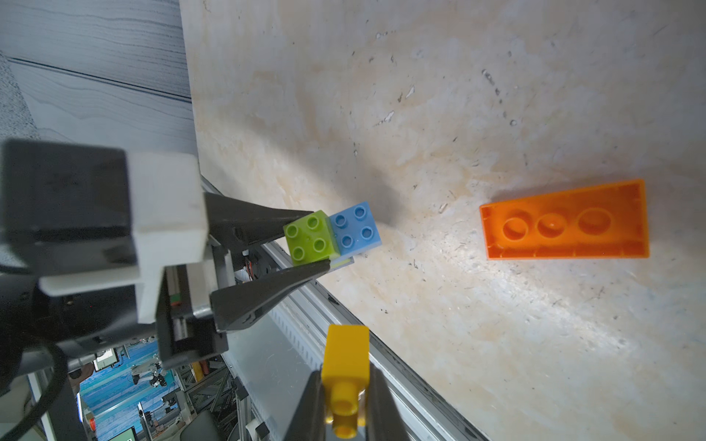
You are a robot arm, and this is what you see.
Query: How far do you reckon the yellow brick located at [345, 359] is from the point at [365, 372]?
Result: 8 millimeters
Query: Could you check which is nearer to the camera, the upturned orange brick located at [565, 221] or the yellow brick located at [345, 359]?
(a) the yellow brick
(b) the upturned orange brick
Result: a
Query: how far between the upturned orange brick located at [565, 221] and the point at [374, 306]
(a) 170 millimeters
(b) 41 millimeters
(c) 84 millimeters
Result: a
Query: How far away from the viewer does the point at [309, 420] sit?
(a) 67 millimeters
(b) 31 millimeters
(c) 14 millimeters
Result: a
